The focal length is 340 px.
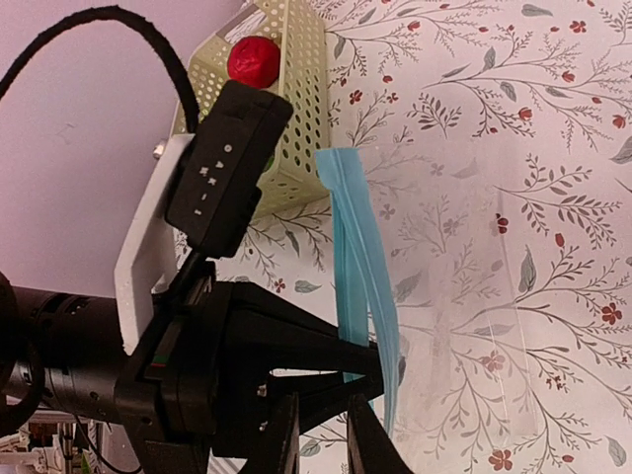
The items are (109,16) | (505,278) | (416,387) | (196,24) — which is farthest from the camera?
(196,24)

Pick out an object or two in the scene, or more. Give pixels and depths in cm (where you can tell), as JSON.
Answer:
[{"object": "red apple", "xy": [254, 61], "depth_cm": 37.6}, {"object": "basket", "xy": [295, 128]}]

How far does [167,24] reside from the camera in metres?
0.545

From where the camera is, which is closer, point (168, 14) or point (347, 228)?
point (347, 228)

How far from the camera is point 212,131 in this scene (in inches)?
3.48

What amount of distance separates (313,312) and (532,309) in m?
0.186

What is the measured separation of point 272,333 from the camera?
0.113m

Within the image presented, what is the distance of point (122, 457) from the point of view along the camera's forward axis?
0.501 m

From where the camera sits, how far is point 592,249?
0.171 metres

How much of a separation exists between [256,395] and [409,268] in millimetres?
175

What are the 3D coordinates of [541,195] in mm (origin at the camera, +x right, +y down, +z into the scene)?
(158, -29, 201)

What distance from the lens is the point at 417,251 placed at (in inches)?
10.01

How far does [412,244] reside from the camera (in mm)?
258

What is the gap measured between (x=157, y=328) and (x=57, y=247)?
1.873 ft

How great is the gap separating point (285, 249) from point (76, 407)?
0.258 meters

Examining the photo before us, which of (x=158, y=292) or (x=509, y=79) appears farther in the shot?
(x=509, y=79)

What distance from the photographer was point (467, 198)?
9.32 inches

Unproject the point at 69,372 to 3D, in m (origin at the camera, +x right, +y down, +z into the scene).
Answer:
(-0.094, 0.052, 0.097)
